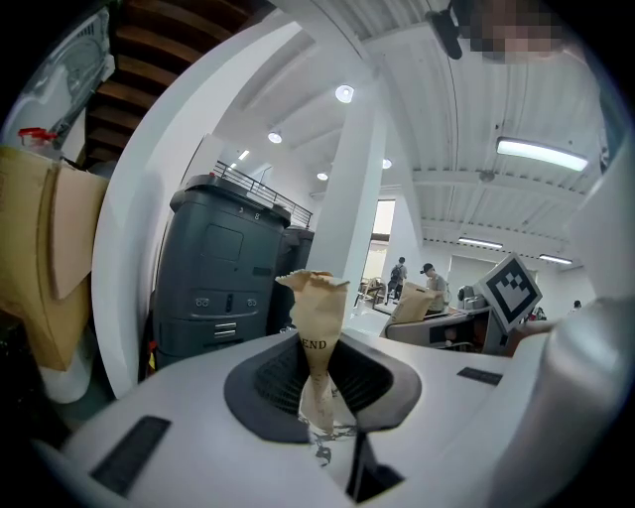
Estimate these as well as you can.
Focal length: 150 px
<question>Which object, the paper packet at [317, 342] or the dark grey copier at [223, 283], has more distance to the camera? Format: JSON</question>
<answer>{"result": "dark grey copier"}</answer>
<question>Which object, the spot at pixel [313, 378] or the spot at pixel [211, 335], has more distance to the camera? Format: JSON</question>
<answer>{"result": "spot at pixel [211, 335]"}</answer>
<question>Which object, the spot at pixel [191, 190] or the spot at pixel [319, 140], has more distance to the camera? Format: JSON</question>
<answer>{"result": "spot at pixel [319, 140]"}</answer>
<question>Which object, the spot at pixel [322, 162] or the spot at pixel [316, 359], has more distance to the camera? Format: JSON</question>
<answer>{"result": "spot at pixel [322, 162]"}</answer>
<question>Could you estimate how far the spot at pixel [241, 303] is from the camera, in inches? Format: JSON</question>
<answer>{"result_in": 24.8}</answer>
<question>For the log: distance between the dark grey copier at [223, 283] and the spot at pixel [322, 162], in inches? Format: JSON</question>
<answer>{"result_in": 250.0}</answer>
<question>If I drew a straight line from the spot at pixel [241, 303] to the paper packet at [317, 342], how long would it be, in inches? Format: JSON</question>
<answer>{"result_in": 26.1}</answer>
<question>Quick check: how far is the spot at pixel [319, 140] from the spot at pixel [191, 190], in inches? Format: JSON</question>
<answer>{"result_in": 214.3}</answer>
